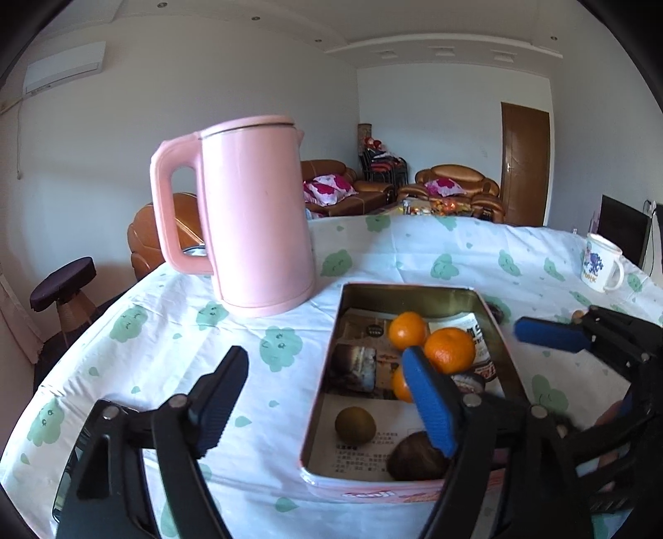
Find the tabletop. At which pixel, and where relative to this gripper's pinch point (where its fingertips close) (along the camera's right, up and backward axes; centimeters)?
[145,331], offset (-22.2, -2.5, -12.3)

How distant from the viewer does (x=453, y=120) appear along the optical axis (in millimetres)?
3134

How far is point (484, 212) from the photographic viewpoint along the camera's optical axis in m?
2.710

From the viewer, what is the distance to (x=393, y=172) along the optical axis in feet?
12.024

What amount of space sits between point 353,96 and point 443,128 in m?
1.736

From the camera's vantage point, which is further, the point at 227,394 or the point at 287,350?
the point at 287,350

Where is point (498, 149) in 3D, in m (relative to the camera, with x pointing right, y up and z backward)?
(2.812, 2.155, -2.937)

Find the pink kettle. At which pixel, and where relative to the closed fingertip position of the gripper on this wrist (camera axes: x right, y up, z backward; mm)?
[252, 216], offset (-76, 106, -125)

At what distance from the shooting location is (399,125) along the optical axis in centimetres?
367.4

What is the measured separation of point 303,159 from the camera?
317.6cm

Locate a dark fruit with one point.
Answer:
[416, 456]

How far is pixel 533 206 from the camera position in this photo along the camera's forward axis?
2.959m

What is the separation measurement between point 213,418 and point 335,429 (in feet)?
0.342

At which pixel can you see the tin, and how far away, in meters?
(485, 312), 0.208 meters

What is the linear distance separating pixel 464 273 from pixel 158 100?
104.32 inches

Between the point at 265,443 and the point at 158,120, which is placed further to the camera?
the point at 158,120

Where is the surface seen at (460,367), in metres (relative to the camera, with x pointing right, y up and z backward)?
(0.113, -0.069, -0.180)

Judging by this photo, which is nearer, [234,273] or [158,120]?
[234,273]

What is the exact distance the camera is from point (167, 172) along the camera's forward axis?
0.213 m

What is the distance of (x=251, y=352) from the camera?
0.244m

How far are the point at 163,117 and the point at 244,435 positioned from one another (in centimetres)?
259.1
